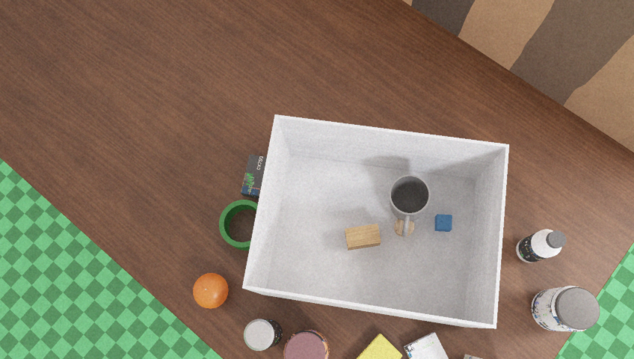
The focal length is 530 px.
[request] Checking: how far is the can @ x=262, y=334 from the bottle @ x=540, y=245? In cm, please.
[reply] 51.4 centimetres
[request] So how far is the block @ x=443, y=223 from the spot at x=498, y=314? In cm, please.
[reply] 20.3 centimetres
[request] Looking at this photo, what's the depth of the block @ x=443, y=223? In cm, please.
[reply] 105.0 centimetres
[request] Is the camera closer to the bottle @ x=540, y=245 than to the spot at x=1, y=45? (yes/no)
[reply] Yes
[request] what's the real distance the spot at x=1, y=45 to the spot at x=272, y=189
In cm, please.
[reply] 78.1 centimetres
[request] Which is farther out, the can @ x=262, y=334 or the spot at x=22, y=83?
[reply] The spot at x=22, y=83
